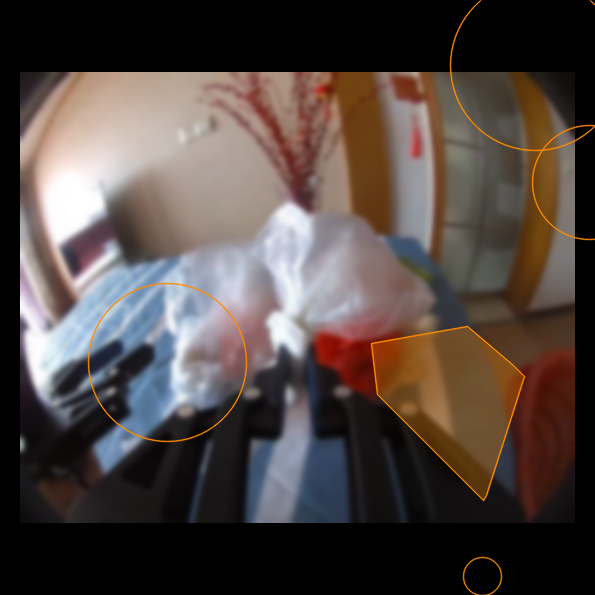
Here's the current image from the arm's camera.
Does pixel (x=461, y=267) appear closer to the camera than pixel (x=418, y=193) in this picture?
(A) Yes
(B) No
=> B
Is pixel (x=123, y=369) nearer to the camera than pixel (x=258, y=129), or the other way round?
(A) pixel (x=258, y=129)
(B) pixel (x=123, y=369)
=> B
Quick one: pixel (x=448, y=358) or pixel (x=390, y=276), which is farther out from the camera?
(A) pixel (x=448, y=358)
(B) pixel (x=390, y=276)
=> A
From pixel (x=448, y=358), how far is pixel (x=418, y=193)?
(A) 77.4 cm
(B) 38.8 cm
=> A
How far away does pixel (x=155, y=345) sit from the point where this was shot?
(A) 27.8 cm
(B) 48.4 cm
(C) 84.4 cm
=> A
